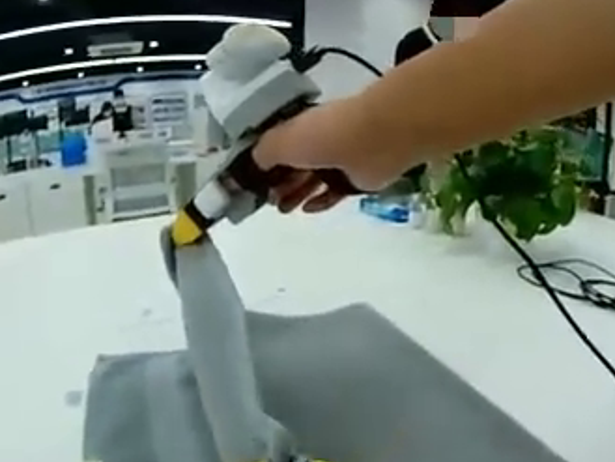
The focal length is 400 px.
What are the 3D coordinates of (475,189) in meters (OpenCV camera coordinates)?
(0.352, -0.094, 0.780)

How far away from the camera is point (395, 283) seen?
2.101 feet

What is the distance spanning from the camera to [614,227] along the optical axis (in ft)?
4.190

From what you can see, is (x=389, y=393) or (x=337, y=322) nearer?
(x=389, y=393)

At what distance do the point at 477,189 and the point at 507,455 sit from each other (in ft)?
2.012

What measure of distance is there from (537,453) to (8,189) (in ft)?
9.869

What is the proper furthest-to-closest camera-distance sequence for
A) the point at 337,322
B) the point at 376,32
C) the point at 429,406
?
the point at 376,32, the point at 337,322, the point at 429,406

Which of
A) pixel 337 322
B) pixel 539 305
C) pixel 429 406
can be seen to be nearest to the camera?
pixel 429 406

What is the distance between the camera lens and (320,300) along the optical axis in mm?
567

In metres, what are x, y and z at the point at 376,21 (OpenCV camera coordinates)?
(0.616, -1.925, 3.213)

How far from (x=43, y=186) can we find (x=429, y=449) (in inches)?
111.14

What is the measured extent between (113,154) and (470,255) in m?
2.452

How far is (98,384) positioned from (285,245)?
51.4 cm

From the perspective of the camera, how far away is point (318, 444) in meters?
0.291

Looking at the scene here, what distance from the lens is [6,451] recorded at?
22.7cm

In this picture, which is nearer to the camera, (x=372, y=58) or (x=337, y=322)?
(x=337, y=322)

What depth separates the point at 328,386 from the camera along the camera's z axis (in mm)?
371

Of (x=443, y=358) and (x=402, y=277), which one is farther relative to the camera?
(x=402, y=277)

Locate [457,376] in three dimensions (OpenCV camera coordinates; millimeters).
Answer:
(162, 153, 383)

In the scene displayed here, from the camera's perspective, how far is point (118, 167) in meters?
2.508

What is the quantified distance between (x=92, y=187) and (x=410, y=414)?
2679 millimetres

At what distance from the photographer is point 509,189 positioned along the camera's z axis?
746 millimetres

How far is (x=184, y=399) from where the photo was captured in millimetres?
338
